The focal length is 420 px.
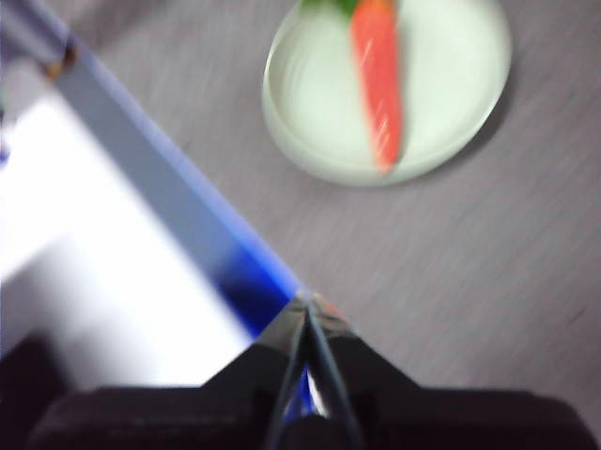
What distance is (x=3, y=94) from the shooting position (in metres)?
0.476

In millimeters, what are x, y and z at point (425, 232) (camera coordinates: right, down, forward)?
(92, 7, 332)

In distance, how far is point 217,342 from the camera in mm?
340

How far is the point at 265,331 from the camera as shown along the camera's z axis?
4.13 inches

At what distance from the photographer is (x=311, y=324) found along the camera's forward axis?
0.110m

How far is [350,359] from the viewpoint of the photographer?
0.295 ft

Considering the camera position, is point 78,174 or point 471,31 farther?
point 78,174

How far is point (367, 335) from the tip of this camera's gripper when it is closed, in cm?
19.4

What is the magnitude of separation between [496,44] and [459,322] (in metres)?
0.224

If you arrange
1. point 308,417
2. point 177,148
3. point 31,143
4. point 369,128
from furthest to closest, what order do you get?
point 31,143 → point 177,148 → point 369,128 → point 308,417

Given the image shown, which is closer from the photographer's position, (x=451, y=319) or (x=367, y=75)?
(x=451, y=319)

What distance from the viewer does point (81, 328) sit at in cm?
36.5

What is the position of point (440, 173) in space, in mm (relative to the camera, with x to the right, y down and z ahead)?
(108, -41, 346)

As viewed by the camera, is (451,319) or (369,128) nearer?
(451,319)

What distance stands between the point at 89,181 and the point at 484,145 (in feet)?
1.191

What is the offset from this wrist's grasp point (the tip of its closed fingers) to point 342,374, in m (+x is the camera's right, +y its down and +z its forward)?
(0.007, 0.004, -0.050)

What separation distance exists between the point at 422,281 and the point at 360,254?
51 mm

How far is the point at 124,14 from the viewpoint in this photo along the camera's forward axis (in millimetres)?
471

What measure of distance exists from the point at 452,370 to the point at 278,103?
266 mm

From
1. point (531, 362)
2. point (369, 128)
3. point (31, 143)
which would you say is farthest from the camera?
point (31, 143)

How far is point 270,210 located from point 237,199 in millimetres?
34

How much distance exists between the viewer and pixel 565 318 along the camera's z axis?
0.292m

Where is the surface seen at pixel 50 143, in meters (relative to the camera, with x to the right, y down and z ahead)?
(-0.266, -0.082, 0.439)

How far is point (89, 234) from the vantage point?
15.47 inches

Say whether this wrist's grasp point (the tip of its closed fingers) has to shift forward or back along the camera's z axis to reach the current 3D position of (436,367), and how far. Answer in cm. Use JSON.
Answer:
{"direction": "forward", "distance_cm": 16.5}

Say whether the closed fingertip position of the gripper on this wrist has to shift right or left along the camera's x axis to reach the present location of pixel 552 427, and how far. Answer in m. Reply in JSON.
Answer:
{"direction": "right", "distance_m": 0.031}
